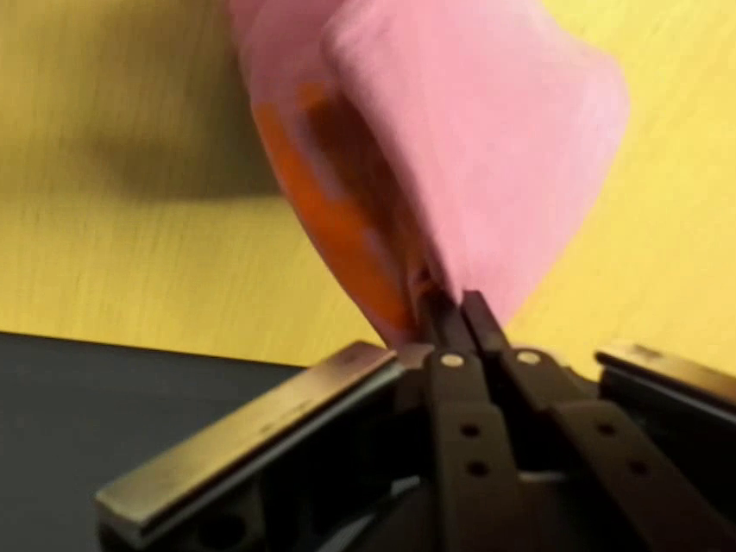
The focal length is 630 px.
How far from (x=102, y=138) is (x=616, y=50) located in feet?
1.079

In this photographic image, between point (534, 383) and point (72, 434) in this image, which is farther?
point (72, 434)

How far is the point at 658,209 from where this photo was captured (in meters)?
0.507

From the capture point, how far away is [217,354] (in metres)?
0.501

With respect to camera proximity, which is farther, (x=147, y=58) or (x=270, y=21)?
(x=147, y=58)

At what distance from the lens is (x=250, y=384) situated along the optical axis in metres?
0.510

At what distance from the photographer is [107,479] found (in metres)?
0.420

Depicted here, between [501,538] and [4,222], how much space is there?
41.0 centimetres

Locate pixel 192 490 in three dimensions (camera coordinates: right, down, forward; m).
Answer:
(-0.025, 0.031, 0.090)

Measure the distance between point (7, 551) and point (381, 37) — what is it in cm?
36.5

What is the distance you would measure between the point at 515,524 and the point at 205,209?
1.220ft

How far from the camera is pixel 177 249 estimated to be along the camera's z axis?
1.419 feet

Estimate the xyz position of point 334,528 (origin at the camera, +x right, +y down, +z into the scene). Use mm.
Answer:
(-6, 46, 114)

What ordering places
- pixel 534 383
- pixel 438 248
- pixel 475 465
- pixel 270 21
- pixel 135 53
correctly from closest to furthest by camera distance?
pixel 475 465
pixel 534 383
pixel 438 248
pixel 270 21
pixel 135 53

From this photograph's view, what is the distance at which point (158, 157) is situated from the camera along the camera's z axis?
389mm

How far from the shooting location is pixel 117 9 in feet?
1.096

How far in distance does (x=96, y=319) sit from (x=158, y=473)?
1.311 feet

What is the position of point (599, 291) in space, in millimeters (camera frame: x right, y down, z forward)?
(199, 13, 551)

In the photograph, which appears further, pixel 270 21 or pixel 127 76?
pixel 127 76

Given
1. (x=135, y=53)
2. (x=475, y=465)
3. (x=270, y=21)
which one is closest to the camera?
(x=475, y=465)

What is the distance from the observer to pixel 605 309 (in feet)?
1.865

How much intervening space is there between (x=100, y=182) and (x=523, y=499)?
1.219 feet

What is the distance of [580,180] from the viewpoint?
19.6 centimetres
